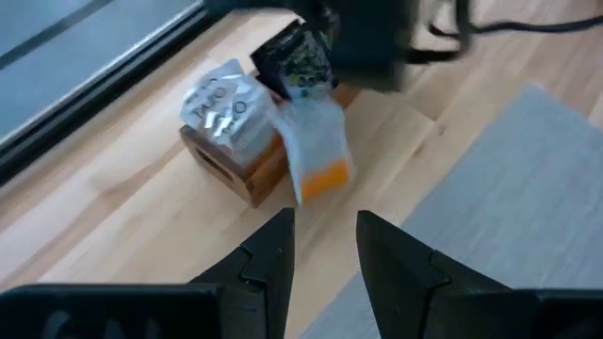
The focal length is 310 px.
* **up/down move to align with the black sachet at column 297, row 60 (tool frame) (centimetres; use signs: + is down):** -5.6
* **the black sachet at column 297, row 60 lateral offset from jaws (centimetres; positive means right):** -1.7
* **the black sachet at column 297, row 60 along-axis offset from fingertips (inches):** 7.7
